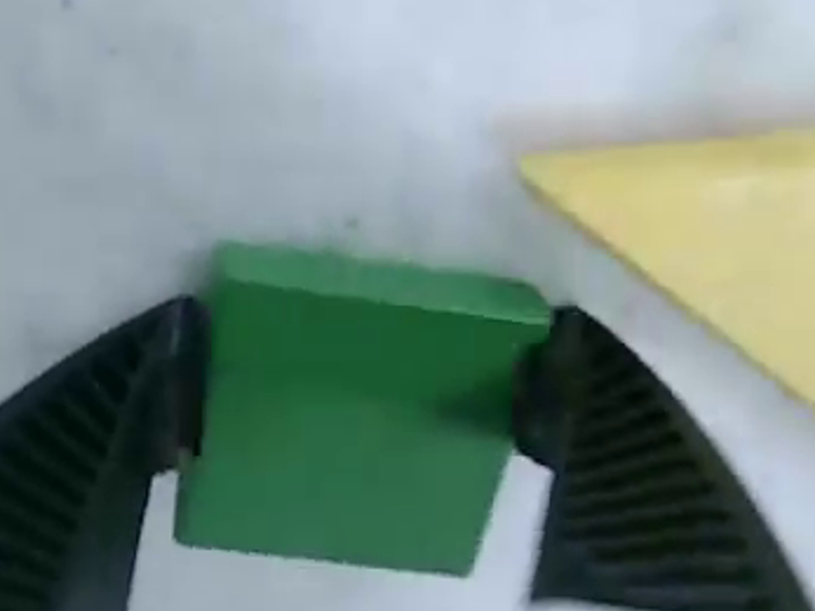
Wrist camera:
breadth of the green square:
33mm
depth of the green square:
114mm
